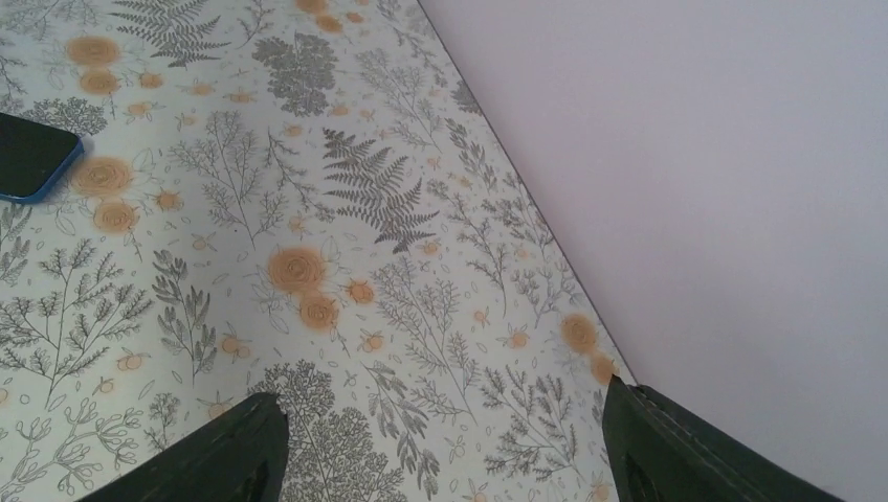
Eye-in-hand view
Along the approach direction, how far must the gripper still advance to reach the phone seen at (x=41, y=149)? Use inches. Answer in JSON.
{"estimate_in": 10.5}
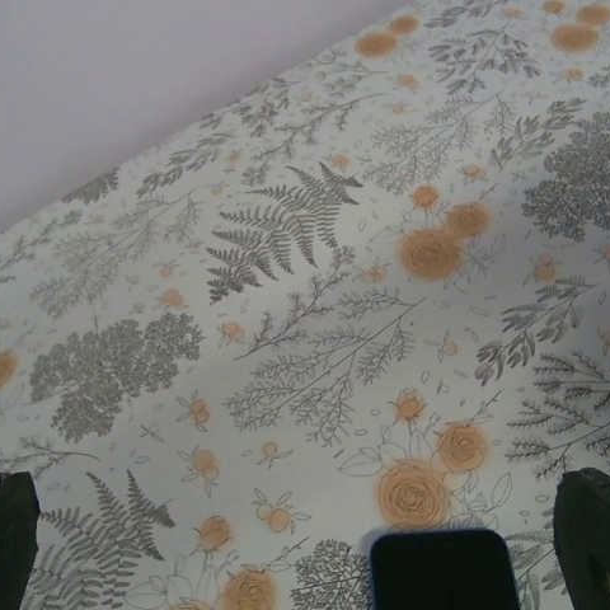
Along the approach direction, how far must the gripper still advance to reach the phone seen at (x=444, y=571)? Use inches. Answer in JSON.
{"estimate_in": 4.9}
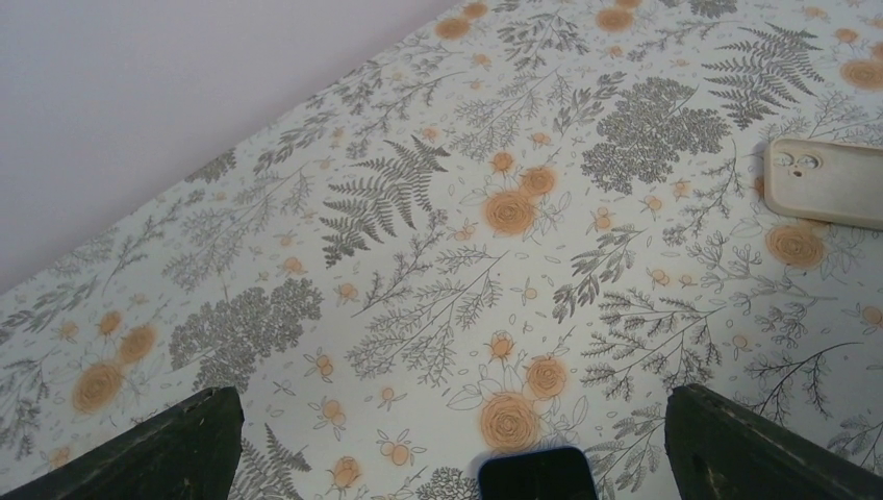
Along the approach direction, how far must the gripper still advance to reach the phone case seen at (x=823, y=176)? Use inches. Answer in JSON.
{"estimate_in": 11.5}
